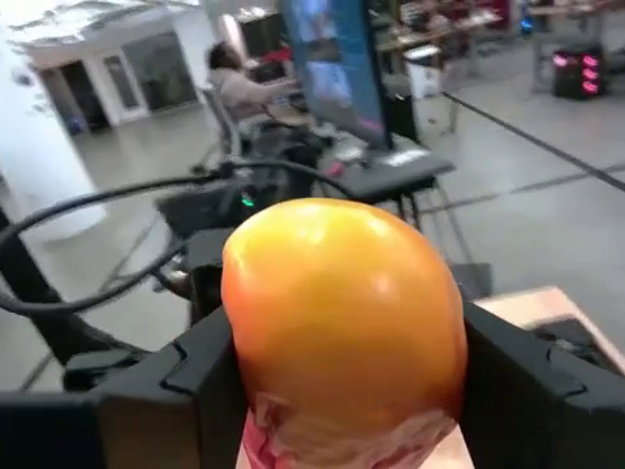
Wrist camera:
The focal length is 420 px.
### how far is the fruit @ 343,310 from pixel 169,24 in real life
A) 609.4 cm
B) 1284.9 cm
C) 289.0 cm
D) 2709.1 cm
A

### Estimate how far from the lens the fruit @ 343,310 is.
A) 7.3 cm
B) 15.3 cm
A

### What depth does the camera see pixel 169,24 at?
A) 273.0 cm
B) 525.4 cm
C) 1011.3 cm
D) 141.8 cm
B

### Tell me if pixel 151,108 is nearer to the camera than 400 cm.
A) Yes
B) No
B

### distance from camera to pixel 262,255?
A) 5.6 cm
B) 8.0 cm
B

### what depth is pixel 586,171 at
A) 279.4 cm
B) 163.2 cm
A

